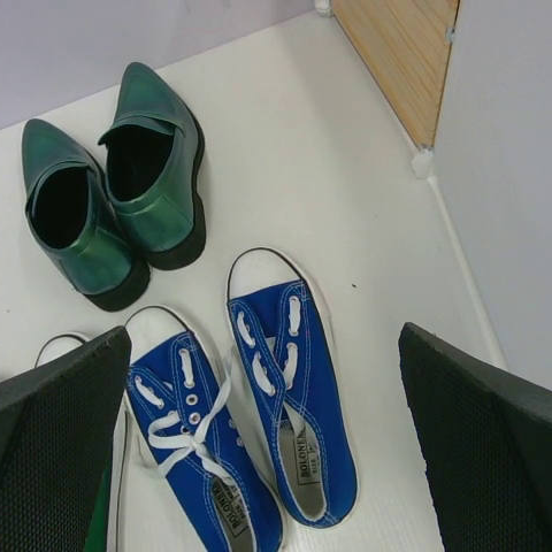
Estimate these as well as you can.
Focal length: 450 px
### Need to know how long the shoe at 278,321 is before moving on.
approximately 24.2 cm

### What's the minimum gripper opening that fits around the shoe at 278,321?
approximately 7.0 cm

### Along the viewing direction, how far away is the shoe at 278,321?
approximately 39.4 cm

